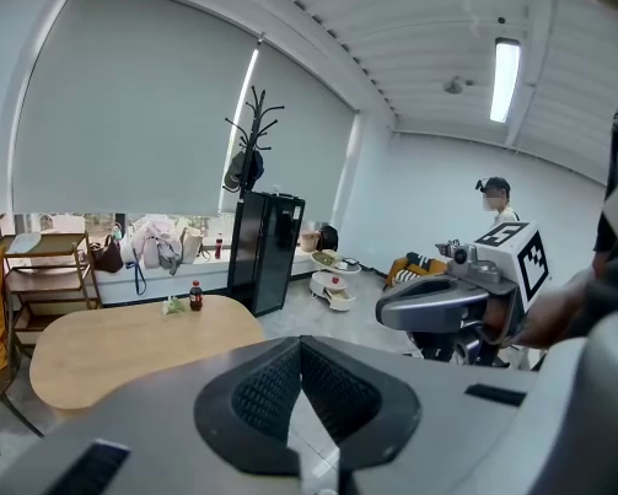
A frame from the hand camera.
Question: Let me know the depth of the point at (162, 136). In meters, please. Return JSON.
Answer: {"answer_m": 1.03}

Question: The point at (297, 317) is it farther from camera than the point at (141, 186)? Return JSON.
Answer: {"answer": true}

Question: Distance to the point at (397, 103) exceeds distance to the point at (262, 144) by how much? In meters, please. Return JSON.
Answer: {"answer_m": 0.72}

Question: please estimate depth for the point at (429, 114)
In meters, please. Return JSON.
Answer: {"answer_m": 2.32}

Question: What's the distance from my viewpoint to the point at (328, 263)? In meters, please. Return JSON.
Answer: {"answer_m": 2.02}

